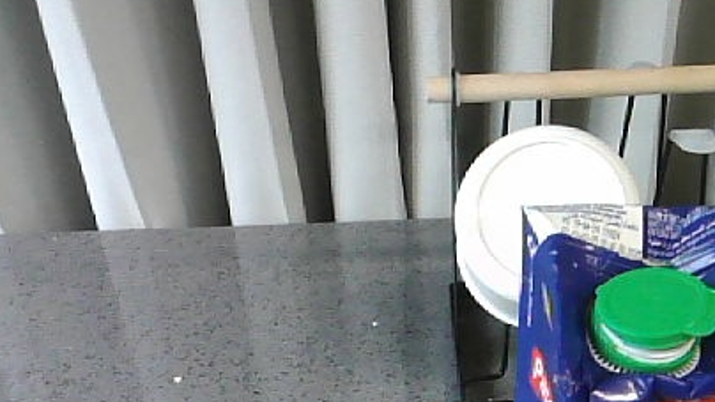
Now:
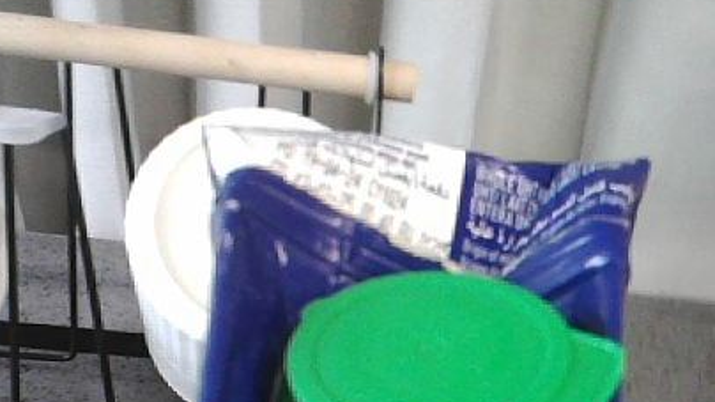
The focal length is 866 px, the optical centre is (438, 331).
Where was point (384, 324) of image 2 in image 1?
moved
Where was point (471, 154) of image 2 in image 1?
moved
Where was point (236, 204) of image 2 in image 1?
moved
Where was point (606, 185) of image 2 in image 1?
moved
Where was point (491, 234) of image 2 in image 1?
moved
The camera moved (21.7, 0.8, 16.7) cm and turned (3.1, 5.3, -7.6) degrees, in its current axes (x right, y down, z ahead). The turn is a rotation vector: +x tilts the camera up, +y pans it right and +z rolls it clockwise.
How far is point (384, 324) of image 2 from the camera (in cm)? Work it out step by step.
In image 1: it moved, so can't triangulate
Depth ≈ 8.6 cm
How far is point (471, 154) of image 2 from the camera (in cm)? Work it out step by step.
In image 1: it moved, so can't triangulate
Depth ≈ 10.1 cm
